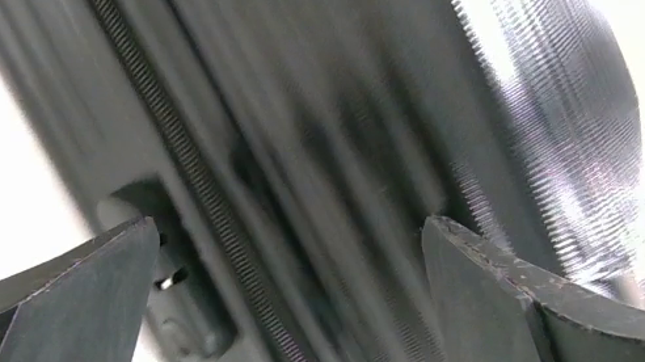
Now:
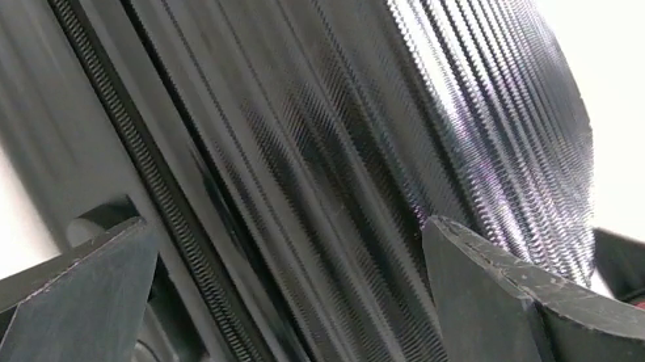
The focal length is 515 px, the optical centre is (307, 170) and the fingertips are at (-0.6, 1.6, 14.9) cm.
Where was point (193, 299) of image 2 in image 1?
[226, 280]
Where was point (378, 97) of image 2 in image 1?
[424, 67]
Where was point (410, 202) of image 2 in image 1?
[458, 178]
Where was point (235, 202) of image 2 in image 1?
[271, 181]
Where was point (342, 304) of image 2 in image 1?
[383, 283]
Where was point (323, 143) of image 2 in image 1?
[365, 118]
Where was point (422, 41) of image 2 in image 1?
[472, 5]
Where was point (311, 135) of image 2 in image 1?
[352, 109]
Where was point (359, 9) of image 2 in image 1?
out of view
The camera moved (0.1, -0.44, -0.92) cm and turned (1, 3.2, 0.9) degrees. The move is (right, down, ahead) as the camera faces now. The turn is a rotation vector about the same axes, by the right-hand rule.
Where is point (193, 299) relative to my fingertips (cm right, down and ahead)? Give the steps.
Match in image 1: (226, 280)
Lens distortion: small
Without the rotation = (226, 280) rotated by (-1, -3.2, -0.9) degrees = (198, 292)
Shift in y = 292 - 299 = -7 px, too small to triangulate
Estimated depth ~ 20.2 cm
Right of the camera = (x - centre x) * depth / focal length = (193 - 307) * 20.2 / 515 = -4.5 cm
Down from the camera = (y - centre y) * depth / focal length = (299 - 170) * 20.2 / 515 = 5.1 cm
From the fingertips = (right, down, depth) - fingertips = (-4.5, 5.1, 20.2) - (-0.6, 1.6, 14.9) = (-3.9, 3.5, 5.3) cm
If I closed now, would that point be between the fingertips? no
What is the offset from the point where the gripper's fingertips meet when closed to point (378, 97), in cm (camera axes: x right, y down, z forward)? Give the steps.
Match in image 1: (424, 67)
Lens distortion: small
Without the rotation = (424, 67) rotated by (-1, -3.2, -0.9) degrees = (392, 76)
Shift in y = 76 - 97 = -21 px
Pixels from centre = 76 - 170 = -94 px
Depth = (focal length * move down - pixels from centre * move ahead) / shift = (515 * (-0.44) - (-94) * (-0.92)) / (-21) = (-226.6 - 86.48) / (-21) = -313.08 / (-21) = 14.9 cm
Right of the camera = (x - centre x) * depth / focal length = (378 - 307) * 14.9 / 515 = 2.1 cm
Down from the camera = (y - centre y) * depth / focal length = (97 - 170) * 14.9 / 515 = -2.1 cm
From the fingertips = (right, down, depth) - fingertips = (2.1, -2.1, 14.9) - (-0.6, 1.6, 14.9) = (2.7, -3.7, 0.0) cm
If I closed now, would that point be between the fingertips? no
